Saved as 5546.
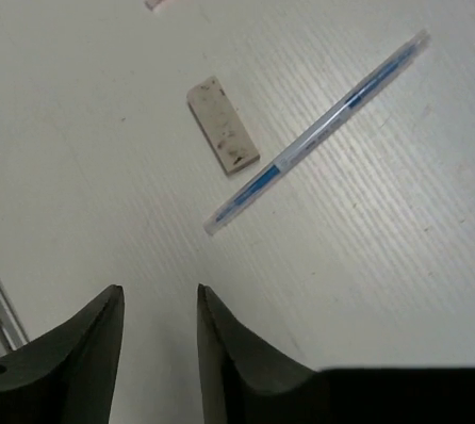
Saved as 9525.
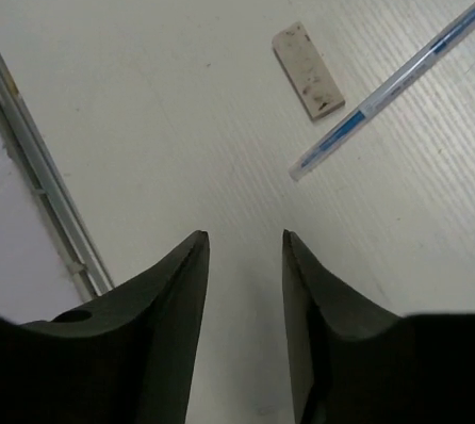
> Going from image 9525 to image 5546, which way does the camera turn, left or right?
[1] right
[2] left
[1]
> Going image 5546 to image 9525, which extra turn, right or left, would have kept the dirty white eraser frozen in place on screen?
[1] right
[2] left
[1]
